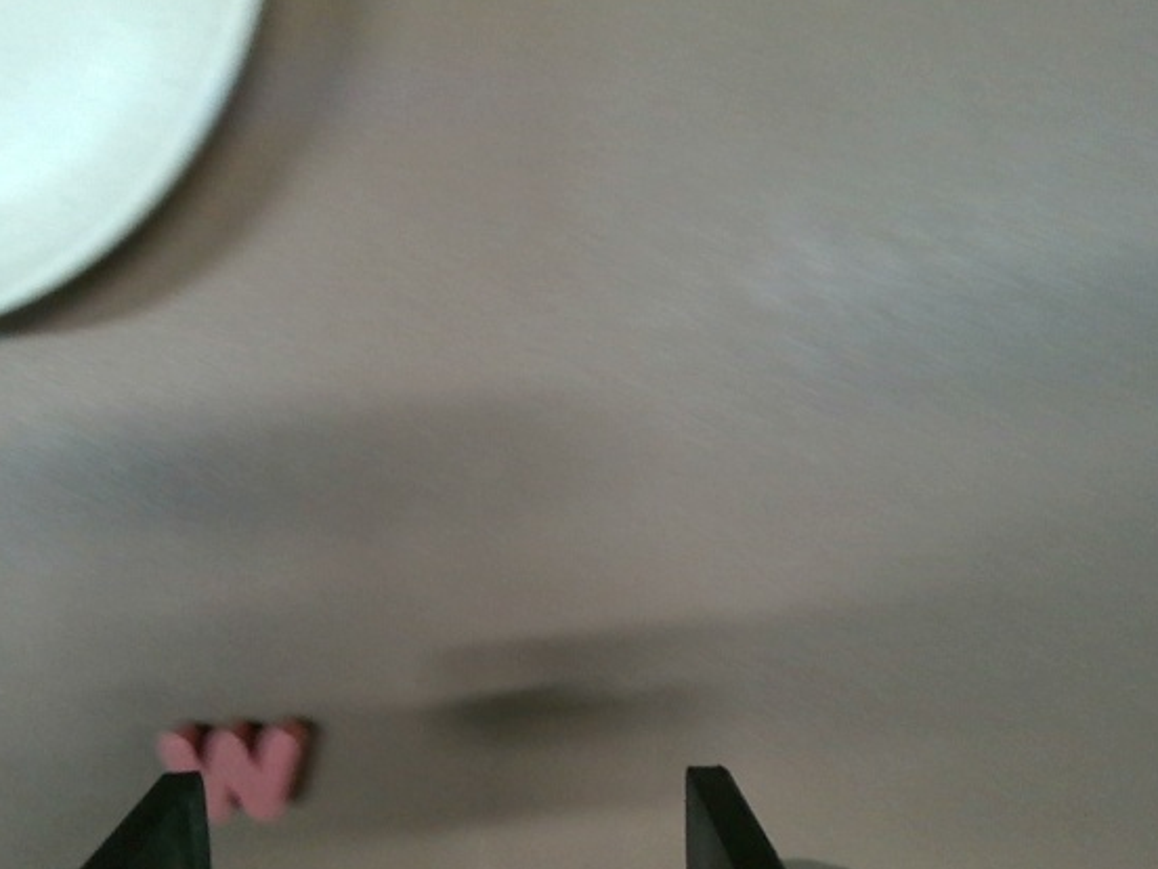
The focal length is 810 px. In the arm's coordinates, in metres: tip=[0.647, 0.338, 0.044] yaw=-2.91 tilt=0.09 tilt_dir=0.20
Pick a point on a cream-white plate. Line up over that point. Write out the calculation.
Cream-white plate: pixel (15, 118)
Spot straight below the gripper: (474, 693)
Offset right in the picture ≈ -0.109 m
Offset up in the picture ≈ 0.145 m
Picture right, in the arm's axes = (cos(yaw), sin(yaw)) = (cos(-2.91), sin(-2.91)) = (-0.973, -0.230)
Picture up, in the arm's axes = (-sin(yaw), cos(yaw)) = (0.230, -0.973)
Move = offset right × picture right + offset up × picture up = -0.109 × (-0.973, -0.230) + 0.145 × (0.230, -0.973) = (0.139, -0.116) m
Target = tip + move = (0.647, 0.338) + (0.139, -0.116) = (0.786, 0.222) m
Distance to move = √(0.139² + (-0.116)²) = 0.181 m
Lined up to begin with (within 0.02 m)? 0.181 ≥ 0.02, so no
